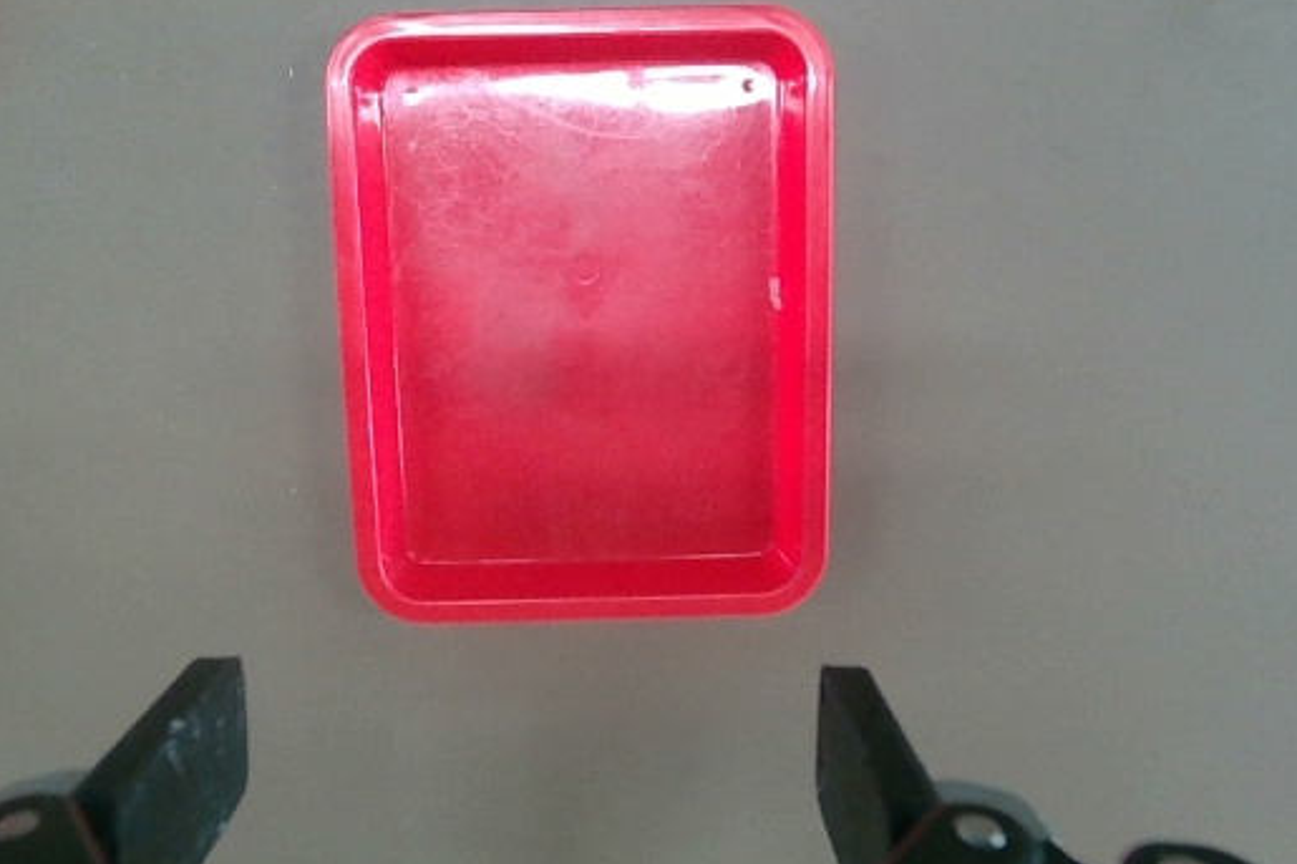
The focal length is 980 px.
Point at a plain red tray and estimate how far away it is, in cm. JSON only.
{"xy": [585, 225], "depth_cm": 54.6}
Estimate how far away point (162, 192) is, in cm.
54.5
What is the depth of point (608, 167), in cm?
54.2
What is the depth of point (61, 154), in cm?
54.1
